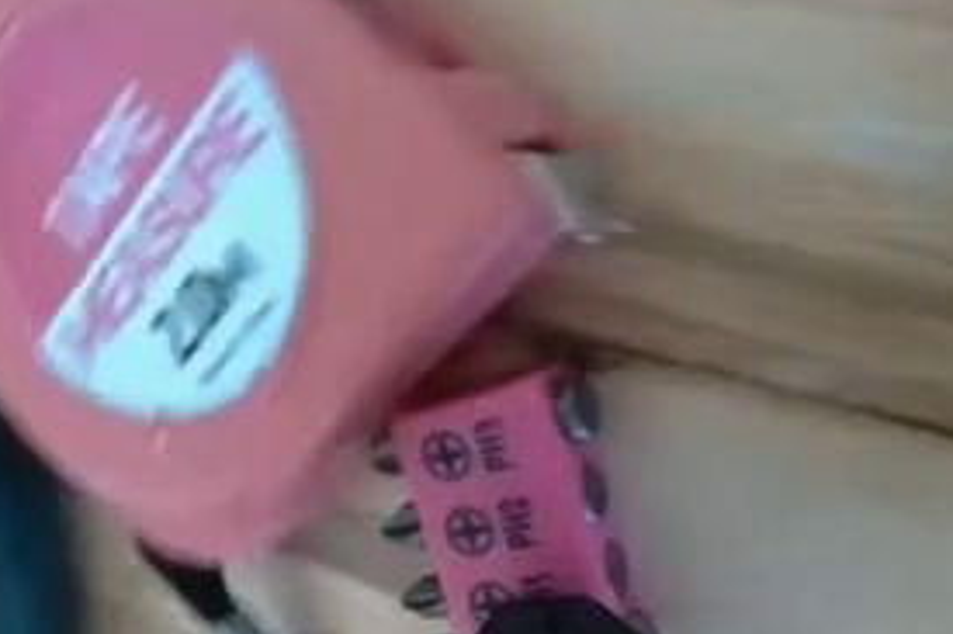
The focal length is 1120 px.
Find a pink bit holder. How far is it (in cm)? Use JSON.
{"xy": [507, 504], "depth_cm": 10.4}
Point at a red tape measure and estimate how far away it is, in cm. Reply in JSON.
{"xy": [202, 206], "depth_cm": 9.6}
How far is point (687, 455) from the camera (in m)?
0.103
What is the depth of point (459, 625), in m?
0.108
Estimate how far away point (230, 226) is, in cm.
9.6
